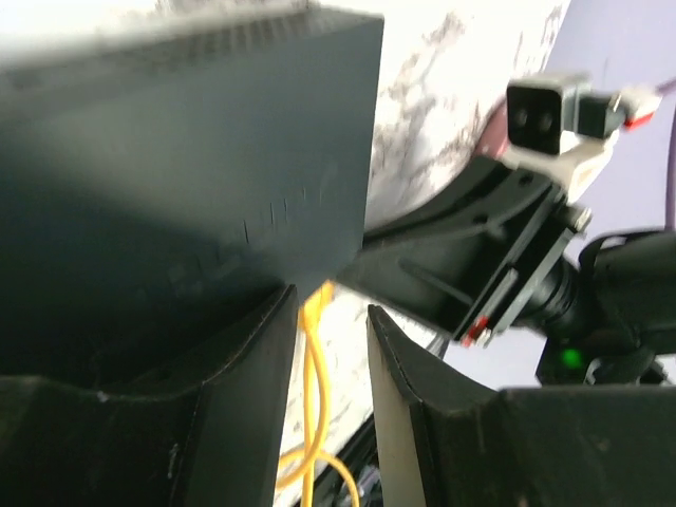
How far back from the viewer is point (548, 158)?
0.240 m

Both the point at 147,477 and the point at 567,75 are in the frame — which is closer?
the point at 147,477

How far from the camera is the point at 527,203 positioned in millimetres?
206

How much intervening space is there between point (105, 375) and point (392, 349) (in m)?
0.067

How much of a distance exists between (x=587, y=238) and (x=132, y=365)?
68.0 cm

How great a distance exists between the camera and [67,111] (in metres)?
0.065

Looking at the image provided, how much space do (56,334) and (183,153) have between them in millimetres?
44

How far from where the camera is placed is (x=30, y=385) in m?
0.035

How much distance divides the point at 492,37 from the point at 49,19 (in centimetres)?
32.2

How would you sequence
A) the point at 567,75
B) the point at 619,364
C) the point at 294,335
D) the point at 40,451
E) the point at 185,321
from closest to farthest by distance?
the point at 40,451 → the point at 185,321 → the point at 294,335 → the point at 567,75 → the point at 619,364

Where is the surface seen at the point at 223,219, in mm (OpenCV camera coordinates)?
(-30, -10, 107)

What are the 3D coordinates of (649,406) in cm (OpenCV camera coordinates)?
(2.6, 1.2, 3.5)

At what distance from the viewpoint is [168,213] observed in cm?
9.1

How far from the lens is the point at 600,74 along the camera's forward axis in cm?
57.1

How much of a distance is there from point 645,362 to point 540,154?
14.7 centimetres

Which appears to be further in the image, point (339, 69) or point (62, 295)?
point (339, 69)

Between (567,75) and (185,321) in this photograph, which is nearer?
(185,321)

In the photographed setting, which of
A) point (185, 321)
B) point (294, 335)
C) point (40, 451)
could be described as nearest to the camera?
point (40, 451)

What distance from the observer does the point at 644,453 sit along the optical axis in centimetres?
3.3

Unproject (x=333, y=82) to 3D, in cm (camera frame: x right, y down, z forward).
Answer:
(-0.2, -5.3, 12.4)

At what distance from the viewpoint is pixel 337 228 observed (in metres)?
0.167

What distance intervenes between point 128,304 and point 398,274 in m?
0.145

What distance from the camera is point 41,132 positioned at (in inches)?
2.50
